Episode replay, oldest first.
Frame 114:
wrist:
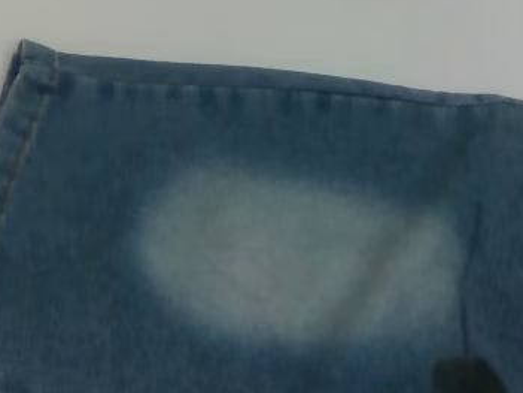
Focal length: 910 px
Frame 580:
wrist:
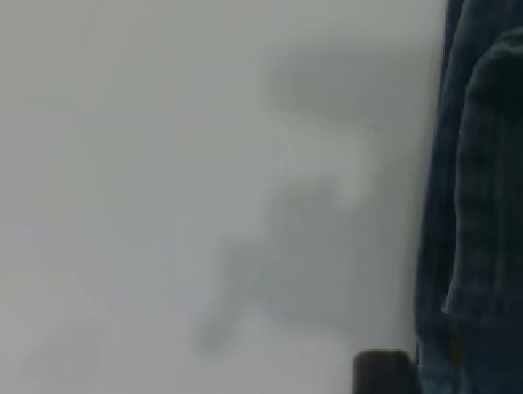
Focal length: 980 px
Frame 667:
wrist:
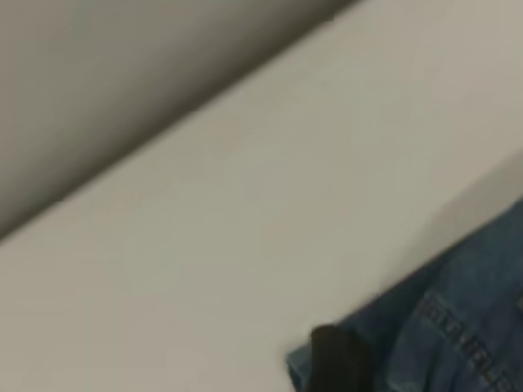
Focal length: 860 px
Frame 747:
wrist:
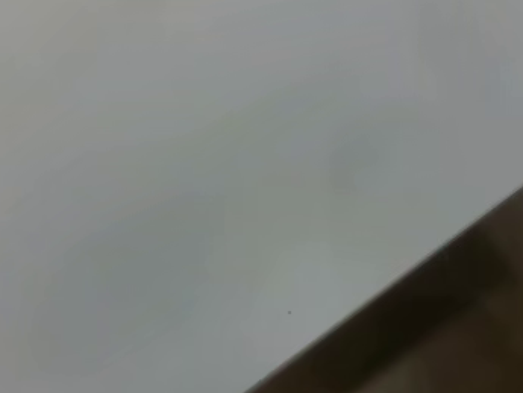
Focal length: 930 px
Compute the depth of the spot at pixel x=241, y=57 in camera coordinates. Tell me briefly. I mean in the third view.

60.3 cm, roughly.

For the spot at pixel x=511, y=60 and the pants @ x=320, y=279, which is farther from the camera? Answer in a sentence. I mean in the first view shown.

I'd go with the spot at pixel x=511, y=60.

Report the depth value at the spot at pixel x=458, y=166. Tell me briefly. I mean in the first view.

43.6 cm from the camera.

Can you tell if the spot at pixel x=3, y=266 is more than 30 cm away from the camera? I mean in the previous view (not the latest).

Yes

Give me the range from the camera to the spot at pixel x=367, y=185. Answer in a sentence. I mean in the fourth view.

I'd estimate 38.1 cm.

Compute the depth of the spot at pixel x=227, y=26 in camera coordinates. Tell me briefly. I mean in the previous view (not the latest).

Maybe 56.7 cm.

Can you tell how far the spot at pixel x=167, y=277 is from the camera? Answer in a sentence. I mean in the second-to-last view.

It's about 53.3 cm away.

